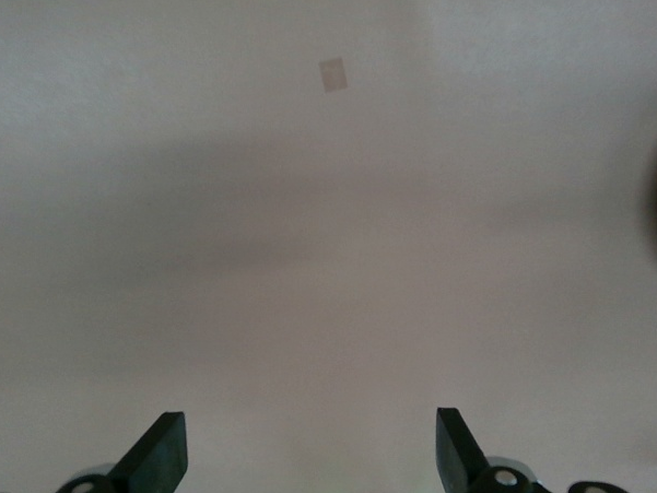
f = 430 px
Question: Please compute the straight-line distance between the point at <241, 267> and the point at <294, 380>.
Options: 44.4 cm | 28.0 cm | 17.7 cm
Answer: 17.7 cm

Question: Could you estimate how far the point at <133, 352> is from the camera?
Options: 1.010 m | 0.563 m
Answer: 0.563 m

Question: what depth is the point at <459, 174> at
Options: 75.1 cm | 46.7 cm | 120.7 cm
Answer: 46.7 cm

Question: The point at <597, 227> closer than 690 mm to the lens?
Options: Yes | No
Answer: Yes

